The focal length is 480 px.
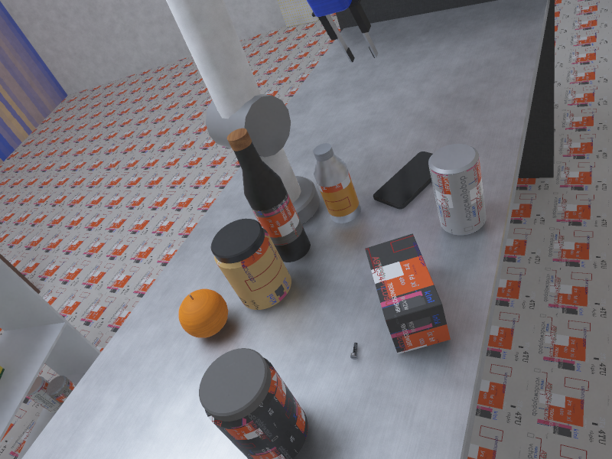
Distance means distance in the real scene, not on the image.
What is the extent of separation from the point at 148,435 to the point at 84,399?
15.0 centimetres

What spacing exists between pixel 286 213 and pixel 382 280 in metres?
0.202

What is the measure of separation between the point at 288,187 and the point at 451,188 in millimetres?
289

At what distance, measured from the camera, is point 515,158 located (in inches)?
30.78

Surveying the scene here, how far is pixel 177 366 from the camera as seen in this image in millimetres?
695

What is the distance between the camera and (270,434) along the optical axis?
1.617ft

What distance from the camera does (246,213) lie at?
36.33 inches

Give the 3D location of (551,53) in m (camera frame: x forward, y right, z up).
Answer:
(1.296, 0.669, 0.479)

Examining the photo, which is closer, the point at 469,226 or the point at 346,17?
the point at 469,226

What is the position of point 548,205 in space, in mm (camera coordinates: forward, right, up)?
(1486, 760, 75)

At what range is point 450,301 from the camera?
2.040 feet

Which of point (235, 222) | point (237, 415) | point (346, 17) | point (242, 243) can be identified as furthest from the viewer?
point (346, 17)

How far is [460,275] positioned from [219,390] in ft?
1.165

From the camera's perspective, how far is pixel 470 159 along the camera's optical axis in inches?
24.59

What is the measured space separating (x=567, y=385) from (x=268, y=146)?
88.1 centimetres

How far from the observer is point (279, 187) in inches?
27.57

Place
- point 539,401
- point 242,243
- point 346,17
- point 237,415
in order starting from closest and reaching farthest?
point 237,415 < point 242,243 < point 539,401 < point 346,17

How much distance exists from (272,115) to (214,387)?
41.8cm

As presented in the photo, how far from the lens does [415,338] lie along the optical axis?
0.573m

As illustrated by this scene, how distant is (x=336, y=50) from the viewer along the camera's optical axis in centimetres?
136.6

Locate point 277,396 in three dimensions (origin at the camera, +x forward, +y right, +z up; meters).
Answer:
(0.488, -0.029, -0.172)

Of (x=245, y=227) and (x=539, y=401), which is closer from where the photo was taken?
(x=245, y=227)
